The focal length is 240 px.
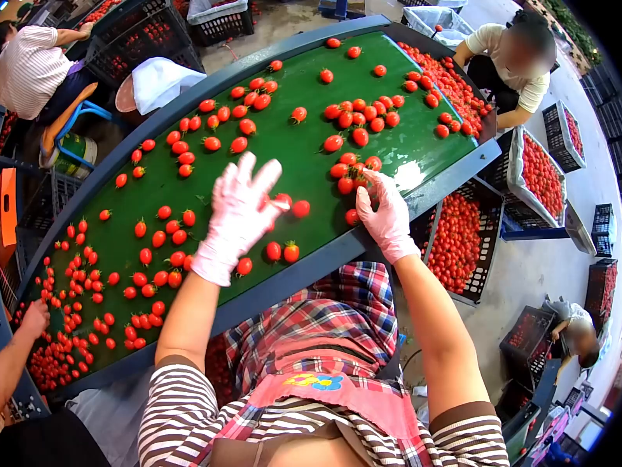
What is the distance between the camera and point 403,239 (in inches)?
14.24

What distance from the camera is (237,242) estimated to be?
335 mm

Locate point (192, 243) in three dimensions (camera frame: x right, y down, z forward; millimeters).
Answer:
(-228, 18, 421)

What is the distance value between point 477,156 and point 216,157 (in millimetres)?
568

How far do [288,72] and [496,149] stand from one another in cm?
51.5

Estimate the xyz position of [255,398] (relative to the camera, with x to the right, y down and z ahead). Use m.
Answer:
(-0.057, 0.186, 0.217)

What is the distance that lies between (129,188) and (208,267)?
324 millimetres

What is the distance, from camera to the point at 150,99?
64.1 centimetres

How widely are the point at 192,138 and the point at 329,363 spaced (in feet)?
1.666

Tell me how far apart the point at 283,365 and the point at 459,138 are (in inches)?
23.45

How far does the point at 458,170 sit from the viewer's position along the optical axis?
424 mm

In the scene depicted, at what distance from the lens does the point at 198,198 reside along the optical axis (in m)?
0.428

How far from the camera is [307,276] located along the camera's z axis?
15.61 inches

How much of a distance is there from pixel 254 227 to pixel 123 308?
39.7 centimetres

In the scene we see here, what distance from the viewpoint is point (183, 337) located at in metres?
0.277

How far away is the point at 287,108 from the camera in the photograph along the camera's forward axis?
0.446m

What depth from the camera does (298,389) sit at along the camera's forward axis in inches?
8.47

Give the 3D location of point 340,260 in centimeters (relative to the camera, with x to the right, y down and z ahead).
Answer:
(5.0, 4.5, 39.7)
